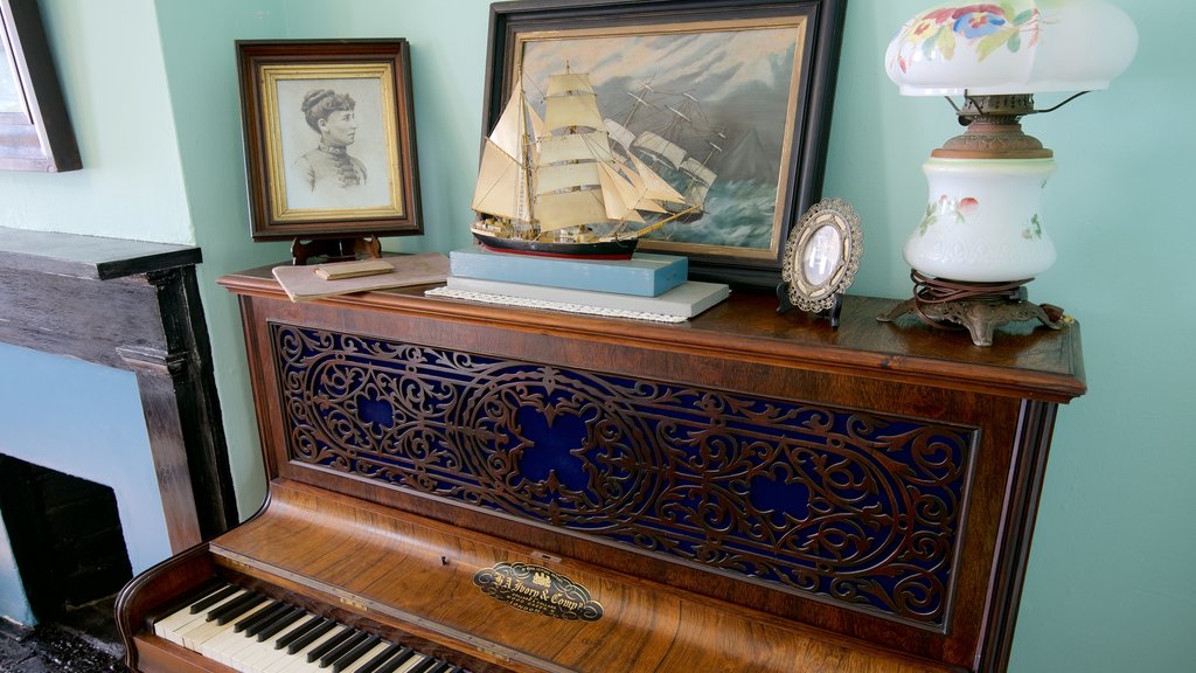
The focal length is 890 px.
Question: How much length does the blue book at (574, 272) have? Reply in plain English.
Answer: In the real world, the longest dimension of the blue book at (574, 272) is about 0.265 metres.

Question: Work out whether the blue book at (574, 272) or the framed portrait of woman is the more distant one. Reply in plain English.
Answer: Seen from the camera, of the blue book at (574, 272) and the framed portrait of woman the further one is the framed portrait of woman.

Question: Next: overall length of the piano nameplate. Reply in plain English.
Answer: The physical length of the piano nameplate comes to roughly 0.156 metres.

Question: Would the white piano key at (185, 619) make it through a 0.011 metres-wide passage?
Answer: Nope.

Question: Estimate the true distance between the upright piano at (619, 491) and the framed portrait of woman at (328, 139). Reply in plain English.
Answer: Measured point to point, the upright piano at (619, 491) and the framed portrait of woman at (328, 139) are 0.658 metres apart.

